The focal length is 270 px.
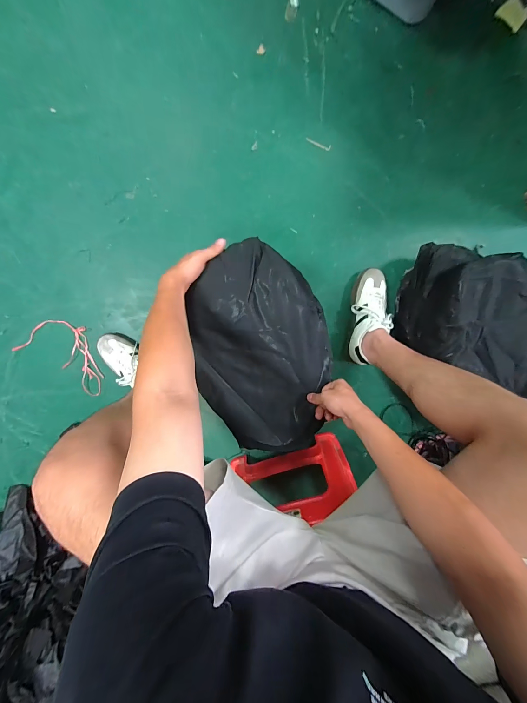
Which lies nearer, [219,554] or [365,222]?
[219,554]

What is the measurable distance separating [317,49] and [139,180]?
0.583m

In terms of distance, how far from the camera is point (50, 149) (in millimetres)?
724

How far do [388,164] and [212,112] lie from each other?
19.84 inches

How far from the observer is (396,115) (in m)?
0.744

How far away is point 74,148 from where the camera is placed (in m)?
0.725

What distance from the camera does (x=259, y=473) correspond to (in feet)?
2.440

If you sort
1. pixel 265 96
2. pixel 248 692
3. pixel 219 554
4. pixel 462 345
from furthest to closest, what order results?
pixel 265 96, pixel 462 345, pixel 219 554, pixel 248 692

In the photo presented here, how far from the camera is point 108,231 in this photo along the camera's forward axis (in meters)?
0.761

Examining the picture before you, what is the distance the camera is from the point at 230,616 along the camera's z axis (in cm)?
20.0

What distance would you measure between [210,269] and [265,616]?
1.681 ft

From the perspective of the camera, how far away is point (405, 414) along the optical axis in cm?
84.0

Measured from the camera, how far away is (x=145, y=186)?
0.747 metres

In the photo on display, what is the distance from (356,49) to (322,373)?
867 millimetres

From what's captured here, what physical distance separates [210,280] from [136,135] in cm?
52.3

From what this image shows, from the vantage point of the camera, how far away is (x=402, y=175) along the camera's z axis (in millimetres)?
775

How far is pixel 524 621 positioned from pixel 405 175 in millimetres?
940

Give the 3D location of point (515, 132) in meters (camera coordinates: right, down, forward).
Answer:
(0.707, -0.615, 0.761)

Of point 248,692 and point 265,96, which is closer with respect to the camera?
point 248,692

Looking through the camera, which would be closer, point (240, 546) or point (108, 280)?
point (240, 546)

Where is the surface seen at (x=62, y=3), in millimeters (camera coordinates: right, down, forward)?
(-516, -894, 697)

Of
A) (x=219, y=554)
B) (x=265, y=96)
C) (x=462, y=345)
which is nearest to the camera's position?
(x=219, y=554)

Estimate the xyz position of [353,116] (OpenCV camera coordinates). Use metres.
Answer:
(0.247, -0.641, 0.741)
